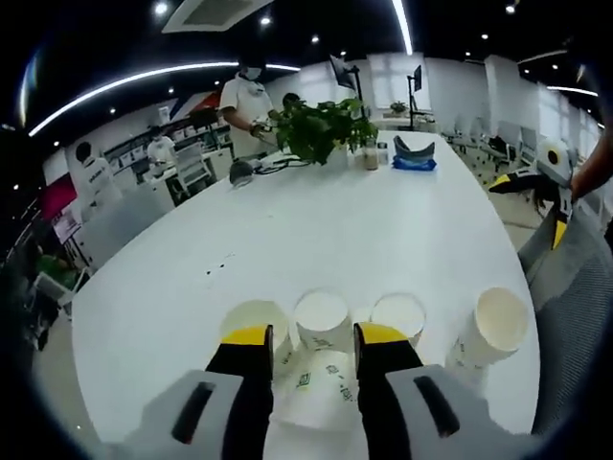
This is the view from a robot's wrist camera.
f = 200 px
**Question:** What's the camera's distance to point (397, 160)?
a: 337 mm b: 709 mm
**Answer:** b: 709 mm

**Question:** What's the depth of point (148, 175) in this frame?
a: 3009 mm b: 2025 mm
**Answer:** a: 3009 mm

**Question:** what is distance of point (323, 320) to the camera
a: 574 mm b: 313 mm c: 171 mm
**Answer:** c: 171 mm

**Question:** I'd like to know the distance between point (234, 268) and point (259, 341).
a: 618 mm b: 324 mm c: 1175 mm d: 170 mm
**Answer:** b: 324 mm

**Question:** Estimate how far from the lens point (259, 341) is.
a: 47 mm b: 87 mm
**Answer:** b: 87 mm

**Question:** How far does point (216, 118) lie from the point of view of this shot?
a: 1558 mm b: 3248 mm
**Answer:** b: 3248 mm

